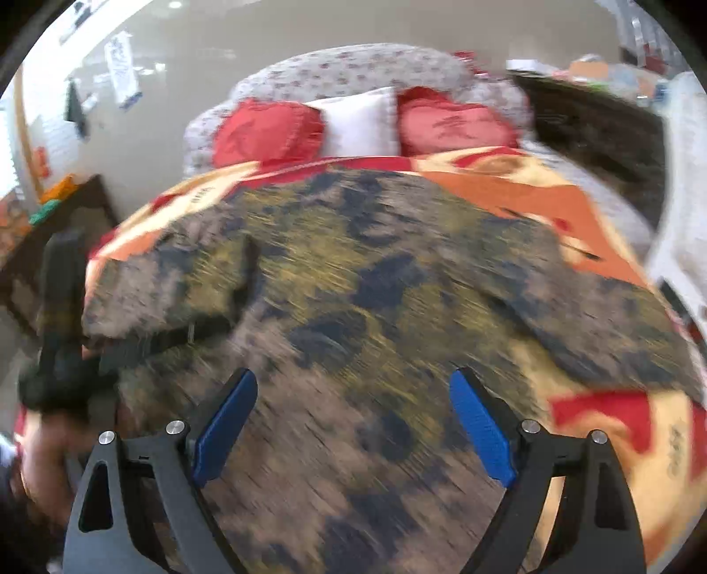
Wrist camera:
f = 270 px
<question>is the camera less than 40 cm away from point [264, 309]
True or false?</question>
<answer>True.</answer>
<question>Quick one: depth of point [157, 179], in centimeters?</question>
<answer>Estimated at 113.7 cm.</answer>
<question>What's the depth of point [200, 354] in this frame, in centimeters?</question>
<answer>Around 22.1 cm.</answer>
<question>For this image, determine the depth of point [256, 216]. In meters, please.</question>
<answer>Around 0.299 m.</answer>
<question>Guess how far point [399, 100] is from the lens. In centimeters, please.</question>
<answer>It's roughly 71.0 cm from the lens.</answer>
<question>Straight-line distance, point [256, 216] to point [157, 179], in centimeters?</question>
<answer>Roughly 142.1 cm in a straight line.</answer>
